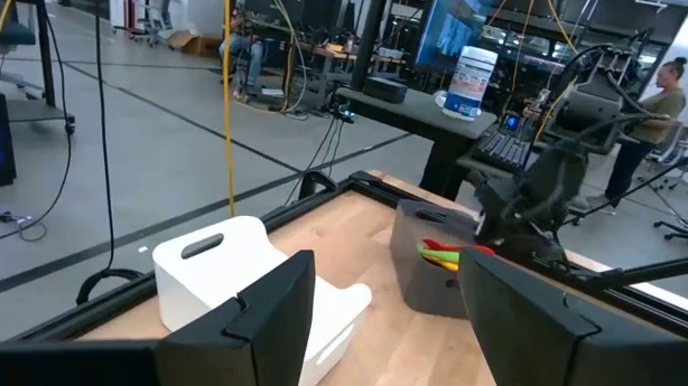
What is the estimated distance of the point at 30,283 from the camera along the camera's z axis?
54.91 inches

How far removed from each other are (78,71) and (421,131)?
4.446m

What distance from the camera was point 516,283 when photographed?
3.06 inches

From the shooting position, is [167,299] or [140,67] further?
[140,67]

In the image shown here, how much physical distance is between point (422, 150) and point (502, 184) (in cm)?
384.1

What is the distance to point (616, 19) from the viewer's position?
13.413 ft

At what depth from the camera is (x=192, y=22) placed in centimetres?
577.4

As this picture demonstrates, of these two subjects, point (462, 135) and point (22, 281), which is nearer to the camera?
point (462, 135)

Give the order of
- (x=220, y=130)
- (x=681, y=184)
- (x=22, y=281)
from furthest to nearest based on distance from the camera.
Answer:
1. (x=681, y=184)
2. (x=220, y=130)
3. (x=22, y=281)

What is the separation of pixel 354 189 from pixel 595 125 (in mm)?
463

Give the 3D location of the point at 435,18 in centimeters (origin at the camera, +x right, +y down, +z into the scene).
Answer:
(26.0, -49.7, 102.7)

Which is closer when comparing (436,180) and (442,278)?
(442,278)

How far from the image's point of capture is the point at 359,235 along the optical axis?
0.633 metres

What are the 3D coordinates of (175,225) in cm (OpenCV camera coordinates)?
(-91.9, 17.8, 198.6)

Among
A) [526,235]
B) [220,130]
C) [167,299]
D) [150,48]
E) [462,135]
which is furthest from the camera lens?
[150,48]

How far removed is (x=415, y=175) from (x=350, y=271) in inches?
118.29

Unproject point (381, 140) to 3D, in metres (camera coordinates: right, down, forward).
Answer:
(0.443, -0.618, 4.272)

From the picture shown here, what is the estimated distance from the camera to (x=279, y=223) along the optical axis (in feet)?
1.930

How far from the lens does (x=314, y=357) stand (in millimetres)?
292

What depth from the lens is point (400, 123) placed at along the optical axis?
1106 mm

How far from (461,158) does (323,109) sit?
4.274 metres

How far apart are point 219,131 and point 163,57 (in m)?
2.929

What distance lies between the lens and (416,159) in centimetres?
390.0
